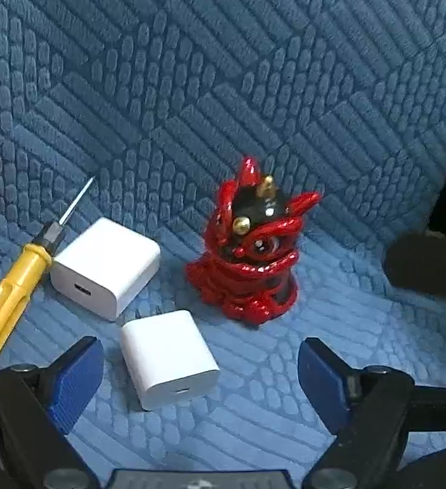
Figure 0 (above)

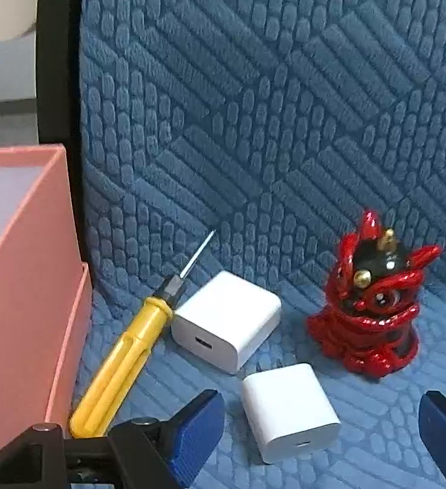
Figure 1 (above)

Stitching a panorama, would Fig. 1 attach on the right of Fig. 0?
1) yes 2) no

2)

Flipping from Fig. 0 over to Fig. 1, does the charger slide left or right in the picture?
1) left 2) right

2)

